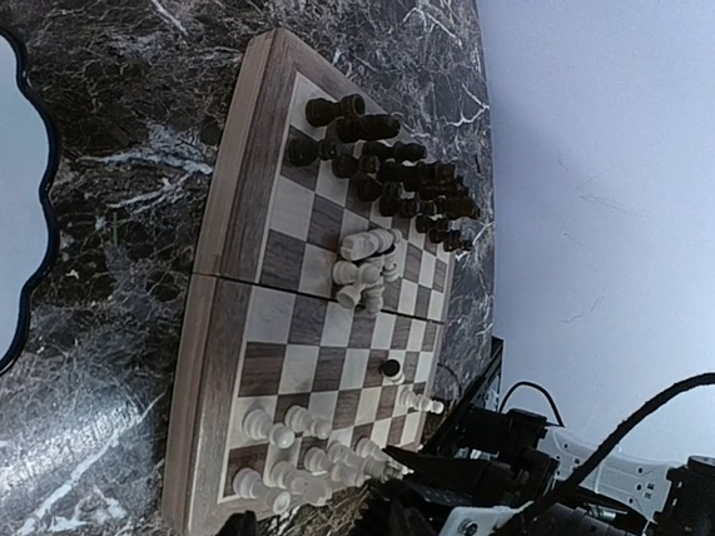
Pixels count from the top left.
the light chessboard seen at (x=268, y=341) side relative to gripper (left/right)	left
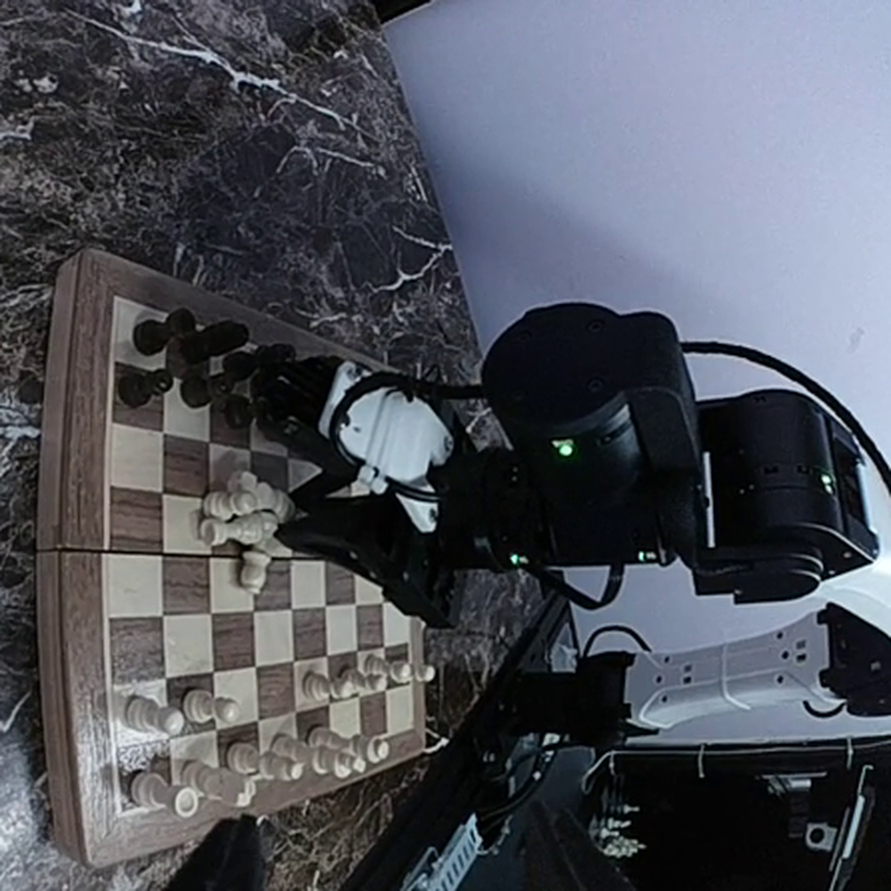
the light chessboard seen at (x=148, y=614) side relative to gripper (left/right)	left
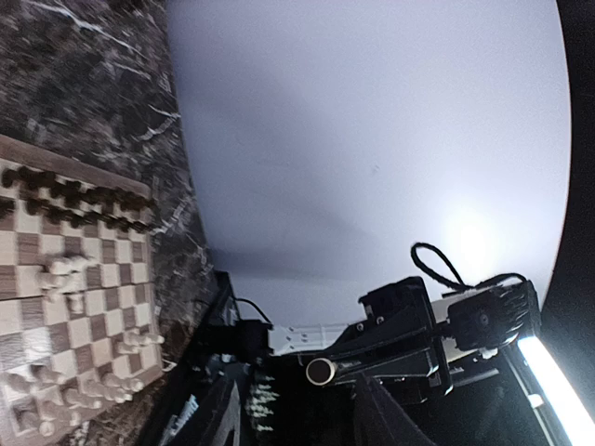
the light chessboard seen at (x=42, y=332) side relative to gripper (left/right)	left
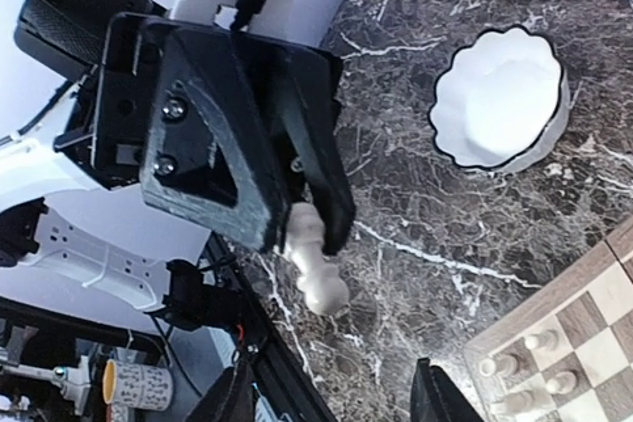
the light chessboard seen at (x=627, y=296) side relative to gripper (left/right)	right
